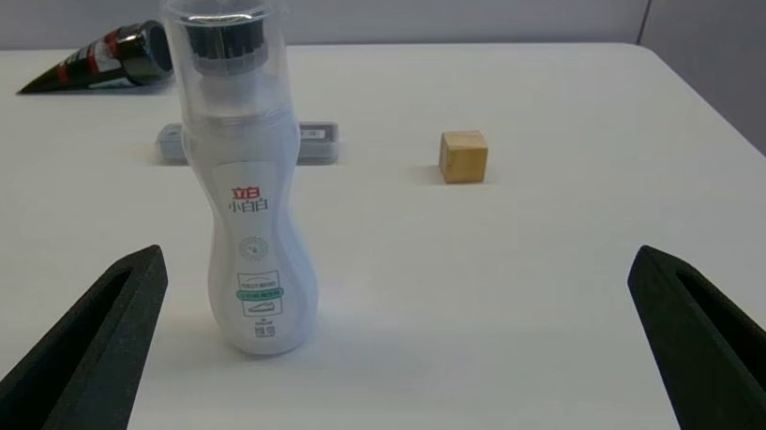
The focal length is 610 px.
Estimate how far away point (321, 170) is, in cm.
48.9
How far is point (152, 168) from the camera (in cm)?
49.9
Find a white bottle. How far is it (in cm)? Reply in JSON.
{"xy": [219, 17], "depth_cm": 22.2}
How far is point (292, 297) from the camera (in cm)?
31.8
